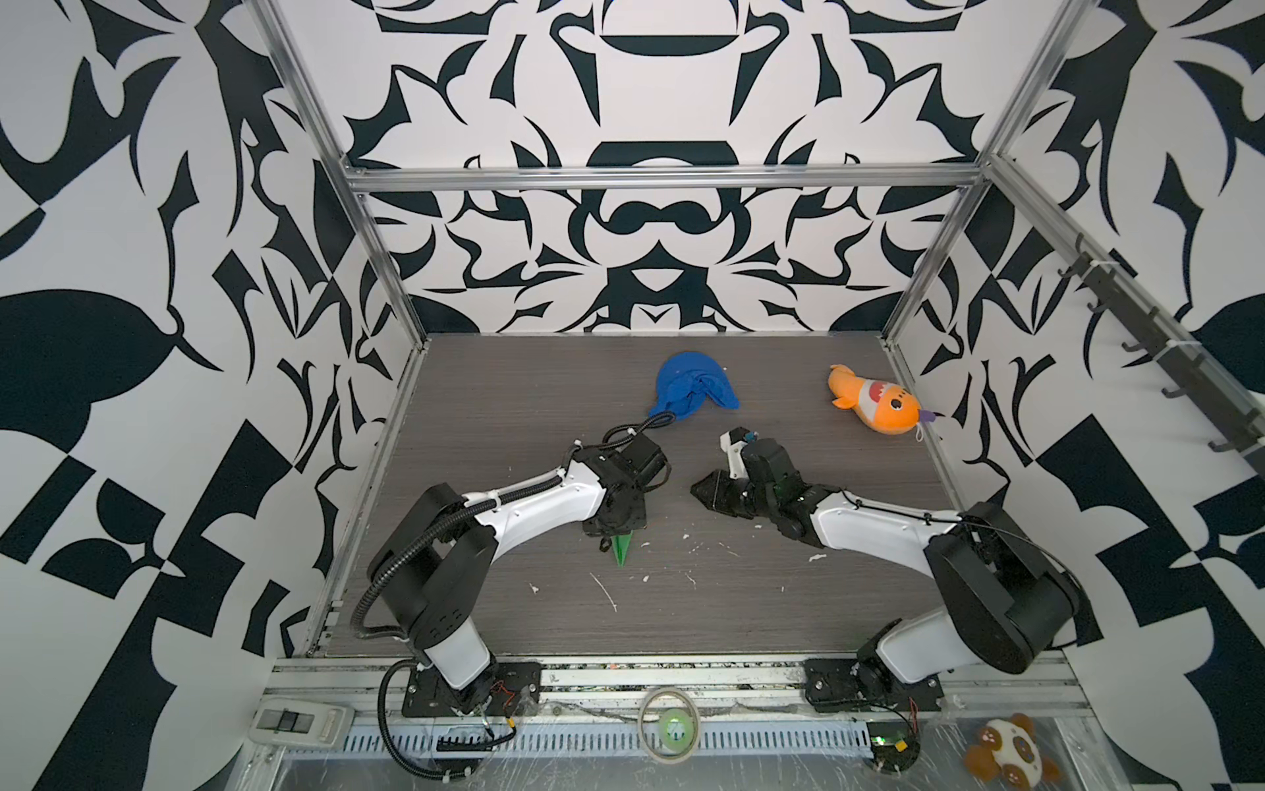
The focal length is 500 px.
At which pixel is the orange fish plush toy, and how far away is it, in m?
(888, 407), 0.998 m
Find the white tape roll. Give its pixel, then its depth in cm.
(640, 734), 70.3 cm
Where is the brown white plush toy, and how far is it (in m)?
(1008, 751), 0.682 m
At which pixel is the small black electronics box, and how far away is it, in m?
(895, 746), 0.716 m
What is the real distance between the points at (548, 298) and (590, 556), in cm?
61.5
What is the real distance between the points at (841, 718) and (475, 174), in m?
1.109
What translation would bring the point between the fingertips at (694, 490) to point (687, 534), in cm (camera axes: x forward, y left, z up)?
0.8, 1.2, -8.4
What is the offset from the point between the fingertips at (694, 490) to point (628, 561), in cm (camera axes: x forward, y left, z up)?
-4.4, 12.0, -11.5
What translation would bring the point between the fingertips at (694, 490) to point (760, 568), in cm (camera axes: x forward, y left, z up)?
-3.1, -11.2, -13.1
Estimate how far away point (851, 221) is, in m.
1.057
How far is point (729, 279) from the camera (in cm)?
117.4
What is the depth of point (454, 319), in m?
1.248
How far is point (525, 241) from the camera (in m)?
1.090
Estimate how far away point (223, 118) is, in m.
0.699
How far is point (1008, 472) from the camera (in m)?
0.904
